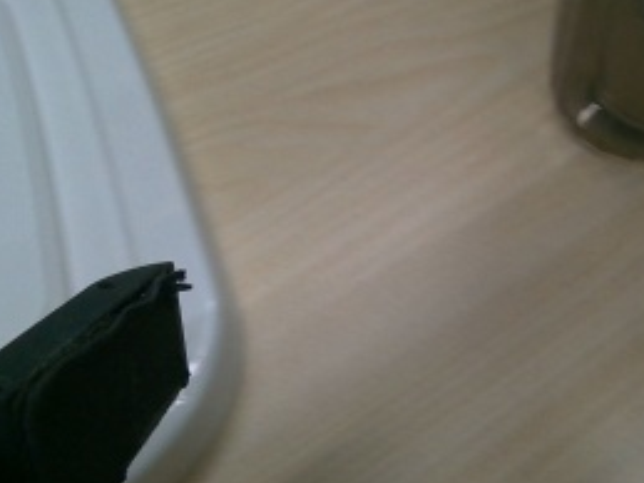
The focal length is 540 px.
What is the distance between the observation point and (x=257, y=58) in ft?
0.656

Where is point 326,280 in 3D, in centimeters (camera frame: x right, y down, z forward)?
(0.2, 1.1, 14.9)

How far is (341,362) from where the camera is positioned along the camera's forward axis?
136 mm

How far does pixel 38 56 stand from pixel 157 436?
0.480 feet

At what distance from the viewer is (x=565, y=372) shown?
127 mm

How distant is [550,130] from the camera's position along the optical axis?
0.550 ft

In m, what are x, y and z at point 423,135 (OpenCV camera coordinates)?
(0.033, -0.034, 0.172)

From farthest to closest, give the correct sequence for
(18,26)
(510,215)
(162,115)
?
(18,26) > (162,115) > (510,215)

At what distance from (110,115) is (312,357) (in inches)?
3.98

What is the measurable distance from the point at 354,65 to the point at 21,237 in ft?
0.380

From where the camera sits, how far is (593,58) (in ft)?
0.590

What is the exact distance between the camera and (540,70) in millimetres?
183

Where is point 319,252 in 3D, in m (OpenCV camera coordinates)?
(0.000, 0.003, 0.153)

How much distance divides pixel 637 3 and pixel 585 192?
0.317 ft

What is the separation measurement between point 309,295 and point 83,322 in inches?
3.15

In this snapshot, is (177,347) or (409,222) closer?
(177,347)

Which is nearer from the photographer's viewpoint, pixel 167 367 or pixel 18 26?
pixel 167 367

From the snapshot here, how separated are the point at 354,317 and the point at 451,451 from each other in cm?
4.1

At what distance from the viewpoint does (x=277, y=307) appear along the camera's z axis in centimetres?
14.6

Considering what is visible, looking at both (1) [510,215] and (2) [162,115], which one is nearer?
(1) [510,215]

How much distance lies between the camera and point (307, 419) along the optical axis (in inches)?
5.07

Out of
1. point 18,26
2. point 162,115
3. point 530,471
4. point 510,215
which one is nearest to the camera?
point 530,471

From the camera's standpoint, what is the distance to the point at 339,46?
200 mm
